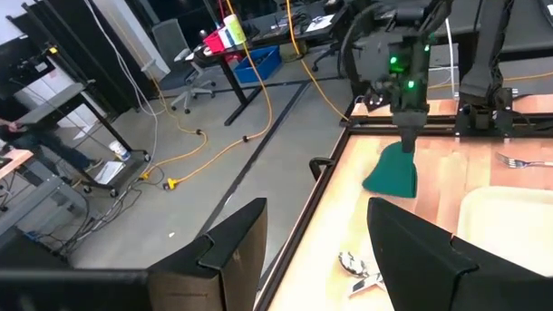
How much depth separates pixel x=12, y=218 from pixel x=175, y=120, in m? 1.62m.
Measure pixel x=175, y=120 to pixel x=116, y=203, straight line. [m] 1.41m.
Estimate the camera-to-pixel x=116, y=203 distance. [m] 2.88m.
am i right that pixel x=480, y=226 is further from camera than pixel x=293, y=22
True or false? False.
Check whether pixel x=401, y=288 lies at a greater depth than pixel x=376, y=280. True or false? False.
